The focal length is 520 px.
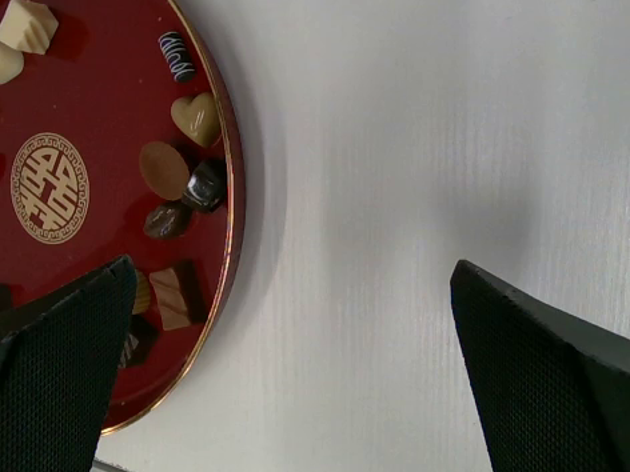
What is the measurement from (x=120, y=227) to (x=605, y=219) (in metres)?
0.246

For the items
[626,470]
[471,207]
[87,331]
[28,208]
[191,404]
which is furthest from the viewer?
[28,208]

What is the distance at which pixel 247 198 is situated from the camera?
27.0 centimetres

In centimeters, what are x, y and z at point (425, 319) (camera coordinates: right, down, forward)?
(5.0, 3.8, 24.1)

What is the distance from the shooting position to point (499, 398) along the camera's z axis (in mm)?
117

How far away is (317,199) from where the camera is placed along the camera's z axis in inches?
10.03

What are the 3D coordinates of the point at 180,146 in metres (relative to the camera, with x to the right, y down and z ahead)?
(-0.072, -0.049, 0.276)

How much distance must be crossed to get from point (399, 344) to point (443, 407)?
3.4cm

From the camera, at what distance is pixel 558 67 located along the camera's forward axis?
0.678ft

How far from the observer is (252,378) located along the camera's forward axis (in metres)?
0.283

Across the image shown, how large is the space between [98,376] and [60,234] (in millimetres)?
228

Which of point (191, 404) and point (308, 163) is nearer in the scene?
point (308, 163)

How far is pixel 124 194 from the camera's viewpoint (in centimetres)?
29.7

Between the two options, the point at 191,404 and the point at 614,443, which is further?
the point at 191,404

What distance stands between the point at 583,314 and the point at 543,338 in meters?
0.138

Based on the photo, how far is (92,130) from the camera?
30.1 centimetres

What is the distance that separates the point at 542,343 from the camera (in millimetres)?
96

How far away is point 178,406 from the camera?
0.305m

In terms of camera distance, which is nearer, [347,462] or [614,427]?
[614,427]

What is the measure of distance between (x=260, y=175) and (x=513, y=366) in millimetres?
179

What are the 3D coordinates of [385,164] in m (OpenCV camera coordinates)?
(0.032, -0.033, 0.239)

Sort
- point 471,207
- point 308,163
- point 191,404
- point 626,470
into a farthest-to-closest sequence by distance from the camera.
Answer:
1. point 191,404
2. point 308,163
3. point 471,207
4. point 626,470

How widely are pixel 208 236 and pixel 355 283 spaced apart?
83 mm
